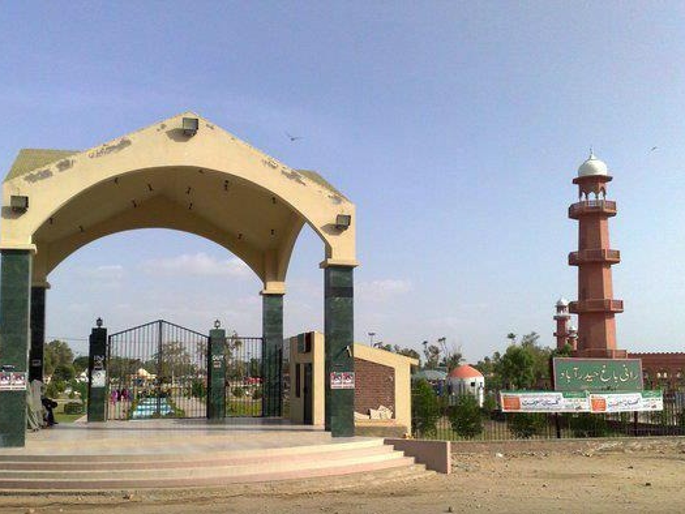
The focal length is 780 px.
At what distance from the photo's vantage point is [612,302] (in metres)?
44.8

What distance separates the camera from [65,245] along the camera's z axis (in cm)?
2166

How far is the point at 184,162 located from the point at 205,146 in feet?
1.87

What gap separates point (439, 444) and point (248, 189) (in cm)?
782

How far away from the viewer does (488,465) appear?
679 inches

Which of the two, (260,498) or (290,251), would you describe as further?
(290,251)

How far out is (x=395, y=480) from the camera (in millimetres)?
14287

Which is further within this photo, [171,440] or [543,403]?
[543,403]

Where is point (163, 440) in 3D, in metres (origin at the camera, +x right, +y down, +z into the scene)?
(-3.56, 3.65, 15.46)

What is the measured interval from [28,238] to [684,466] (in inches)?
574

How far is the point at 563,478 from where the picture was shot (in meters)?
15.1

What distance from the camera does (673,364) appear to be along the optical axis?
182 ft

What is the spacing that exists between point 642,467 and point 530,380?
31.7 meters

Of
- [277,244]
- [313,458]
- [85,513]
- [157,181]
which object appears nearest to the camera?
[85,513]

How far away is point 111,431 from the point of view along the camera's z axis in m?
17.4

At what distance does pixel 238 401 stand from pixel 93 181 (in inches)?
758

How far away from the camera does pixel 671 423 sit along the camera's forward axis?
71.4 ft

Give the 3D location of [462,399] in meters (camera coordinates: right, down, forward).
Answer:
(3.34, 3.97, 21.65)

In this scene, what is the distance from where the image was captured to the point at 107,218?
21.4 m

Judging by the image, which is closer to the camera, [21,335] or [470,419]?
[21,335]

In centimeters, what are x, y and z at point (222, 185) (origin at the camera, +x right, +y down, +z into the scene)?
(-296, -175, 1915)

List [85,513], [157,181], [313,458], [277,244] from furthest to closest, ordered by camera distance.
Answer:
[277,244] > [157,181] > [313,458] > [85,513]

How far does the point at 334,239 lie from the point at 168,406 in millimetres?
12673
